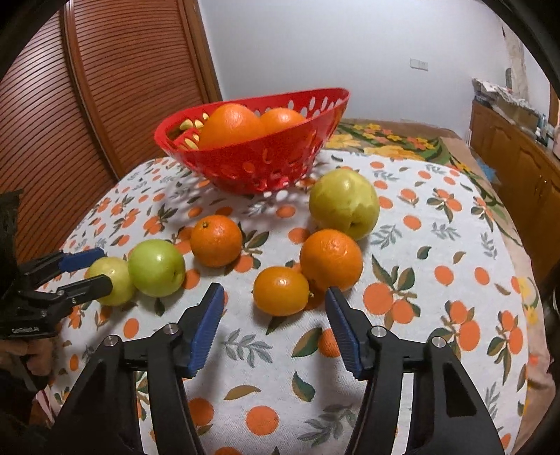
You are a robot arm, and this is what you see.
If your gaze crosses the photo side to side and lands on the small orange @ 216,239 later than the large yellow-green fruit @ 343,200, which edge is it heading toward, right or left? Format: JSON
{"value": "left"}
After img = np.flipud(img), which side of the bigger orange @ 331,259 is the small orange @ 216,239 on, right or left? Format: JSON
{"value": "left"}
